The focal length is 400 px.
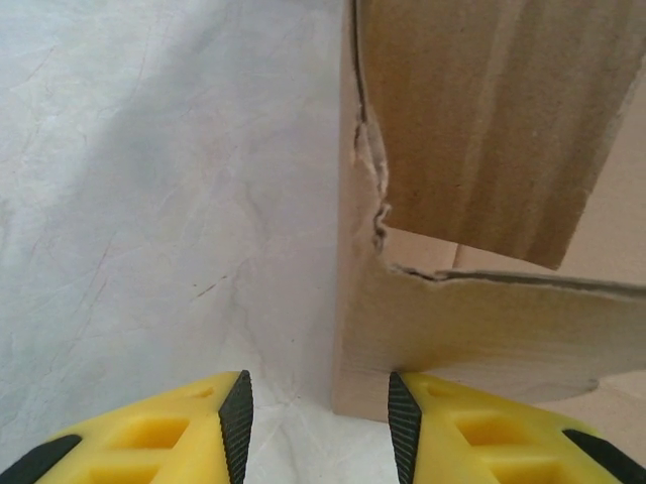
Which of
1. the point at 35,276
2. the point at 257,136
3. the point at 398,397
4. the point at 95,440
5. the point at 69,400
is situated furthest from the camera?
the point at 257,136

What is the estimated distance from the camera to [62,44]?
271 millimetres

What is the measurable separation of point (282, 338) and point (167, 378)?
0.184 ft

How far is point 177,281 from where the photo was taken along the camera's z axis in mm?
203

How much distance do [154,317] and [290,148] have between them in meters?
0.125

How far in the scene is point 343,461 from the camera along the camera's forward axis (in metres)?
0.172

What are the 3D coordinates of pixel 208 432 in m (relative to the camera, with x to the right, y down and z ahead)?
(-0.018, 0.031, 0.064)

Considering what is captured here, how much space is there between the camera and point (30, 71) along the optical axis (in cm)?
25.9

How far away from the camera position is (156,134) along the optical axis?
0.799 ft

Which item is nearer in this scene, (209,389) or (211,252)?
(209,389)

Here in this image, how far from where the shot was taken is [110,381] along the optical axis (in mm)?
180

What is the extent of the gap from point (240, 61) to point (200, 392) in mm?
256

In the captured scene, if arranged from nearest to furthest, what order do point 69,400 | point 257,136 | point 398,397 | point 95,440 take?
point 95,440, point 398,397, point 69,400, point 257,136

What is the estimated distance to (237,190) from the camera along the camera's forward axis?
0.230 metres

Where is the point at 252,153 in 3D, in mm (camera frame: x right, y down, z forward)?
(-39, -55, 242)

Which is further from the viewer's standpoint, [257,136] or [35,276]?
[257,136]

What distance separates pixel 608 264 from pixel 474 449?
0.216 metres

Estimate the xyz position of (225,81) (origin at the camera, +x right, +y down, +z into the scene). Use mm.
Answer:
(-62, -110, 267)

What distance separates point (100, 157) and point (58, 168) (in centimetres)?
2.4

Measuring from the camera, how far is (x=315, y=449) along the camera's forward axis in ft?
0.570

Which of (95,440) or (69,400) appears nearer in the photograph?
(95,440)

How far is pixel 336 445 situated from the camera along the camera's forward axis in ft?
0.574

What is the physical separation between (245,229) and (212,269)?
0.095 ft
